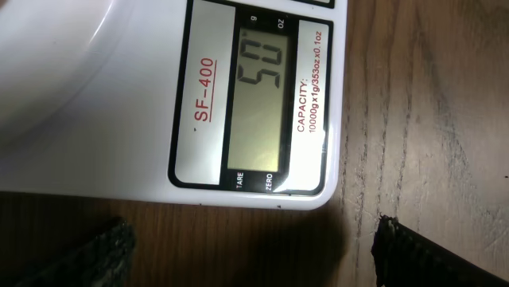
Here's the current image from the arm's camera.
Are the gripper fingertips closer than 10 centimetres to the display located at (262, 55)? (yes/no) Yes.
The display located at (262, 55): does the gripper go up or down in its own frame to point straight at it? up
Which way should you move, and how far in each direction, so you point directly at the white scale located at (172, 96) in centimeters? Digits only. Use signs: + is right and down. (-2.8, -4.8)
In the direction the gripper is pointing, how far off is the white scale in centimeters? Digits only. 1.7
